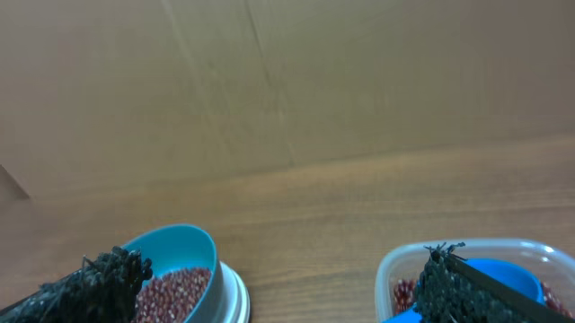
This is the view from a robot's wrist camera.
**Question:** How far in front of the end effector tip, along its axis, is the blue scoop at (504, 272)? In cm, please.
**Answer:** The blue scoop at (504, 272): 10.9 centimetres.

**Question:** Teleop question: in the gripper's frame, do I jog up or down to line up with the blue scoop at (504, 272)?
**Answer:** Go down.

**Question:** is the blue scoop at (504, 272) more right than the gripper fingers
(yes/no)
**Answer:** yes

